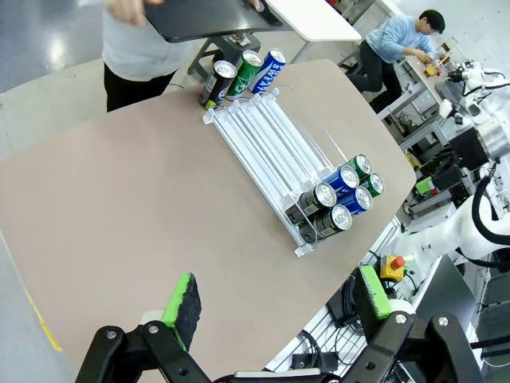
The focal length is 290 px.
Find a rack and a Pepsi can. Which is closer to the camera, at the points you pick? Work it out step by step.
Rack: pixel (279, 153), depth ~ 69.7 cm
Pepsi can: pixel (358, 201), depth ~ 56.2 cm
Comparison: 56.2 < 69.7
Closer to the camera: Pepsi can
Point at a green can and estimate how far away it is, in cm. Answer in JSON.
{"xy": [252, 61], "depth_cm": 59.8}
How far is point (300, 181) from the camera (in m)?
0.694
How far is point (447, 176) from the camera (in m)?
0.458
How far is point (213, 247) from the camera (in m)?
0.537
